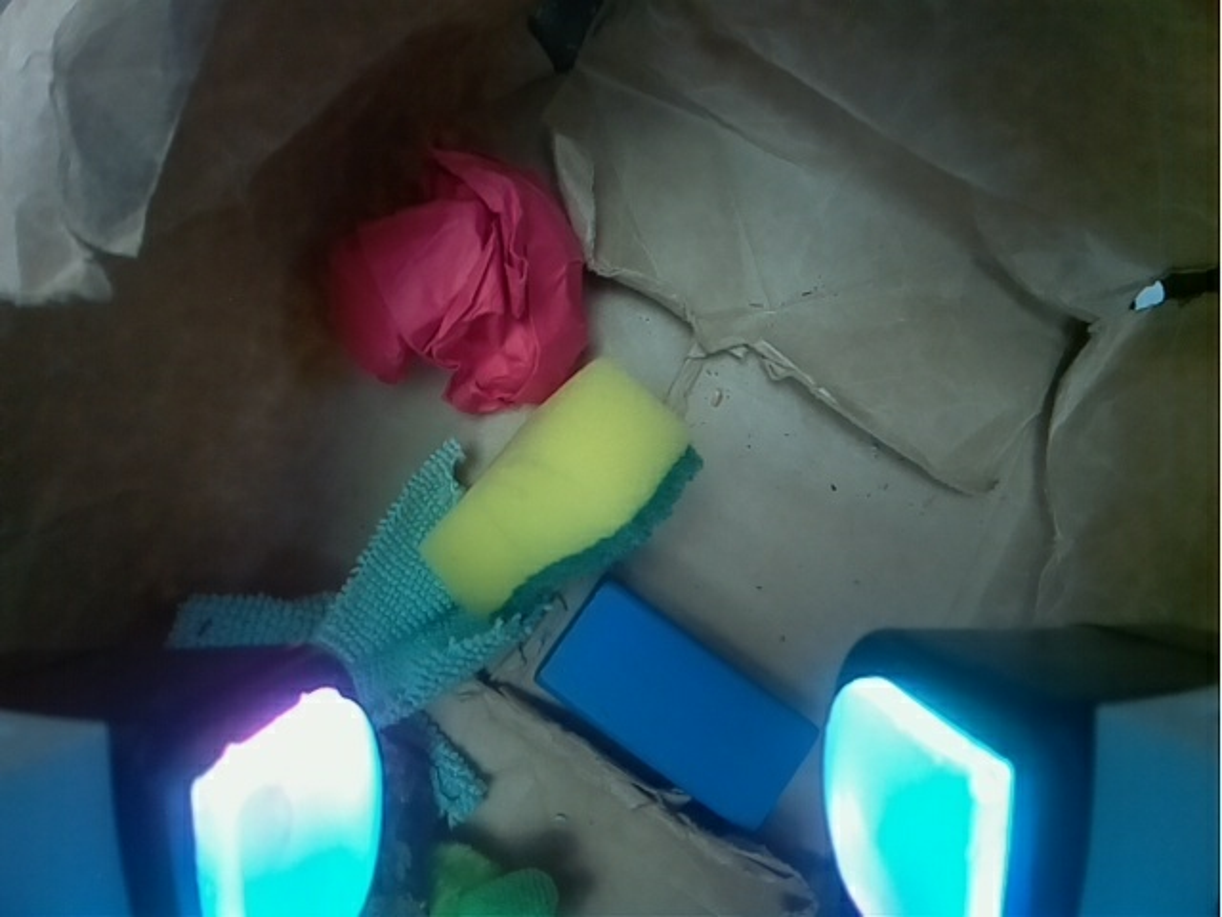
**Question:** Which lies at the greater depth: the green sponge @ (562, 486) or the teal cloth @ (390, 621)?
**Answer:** That's the teal cloth.

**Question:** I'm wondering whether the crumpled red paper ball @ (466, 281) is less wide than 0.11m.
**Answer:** Yes.

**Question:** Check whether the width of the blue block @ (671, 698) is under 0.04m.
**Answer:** Yes.

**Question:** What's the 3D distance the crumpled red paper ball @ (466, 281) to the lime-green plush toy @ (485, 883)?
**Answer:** It's about 0.125m.

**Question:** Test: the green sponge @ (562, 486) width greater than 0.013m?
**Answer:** Yes.

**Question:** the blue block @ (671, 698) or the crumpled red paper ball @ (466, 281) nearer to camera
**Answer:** The nearer one is the crumpled red paper ball.

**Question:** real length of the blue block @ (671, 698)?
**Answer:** Maybe 0.061m.

